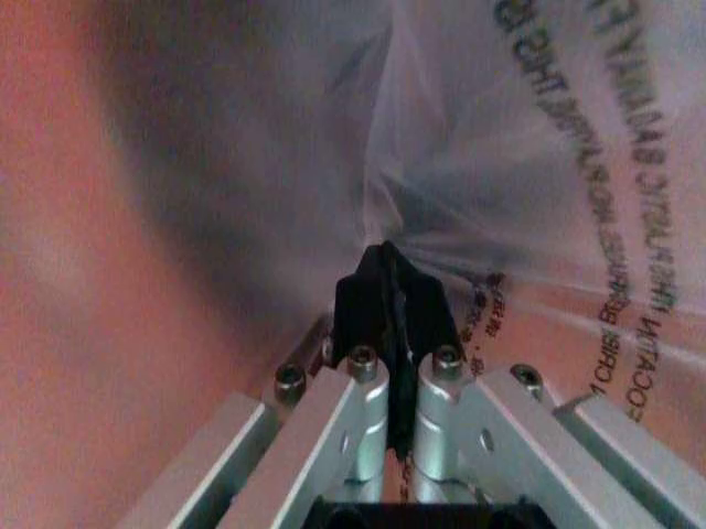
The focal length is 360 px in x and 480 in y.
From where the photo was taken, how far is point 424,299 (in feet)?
0.387

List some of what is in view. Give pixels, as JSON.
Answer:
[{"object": "garbage bag", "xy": [530, 165]}]
